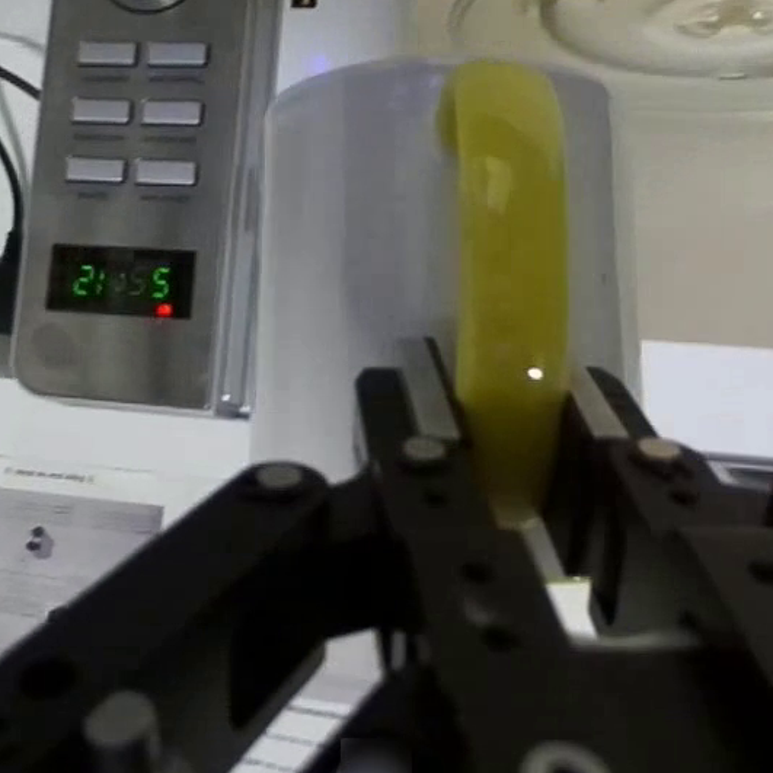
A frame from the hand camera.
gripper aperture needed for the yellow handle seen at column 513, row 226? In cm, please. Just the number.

1.6

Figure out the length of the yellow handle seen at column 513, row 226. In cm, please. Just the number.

7.2

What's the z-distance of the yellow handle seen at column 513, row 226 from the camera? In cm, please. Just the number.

14.8

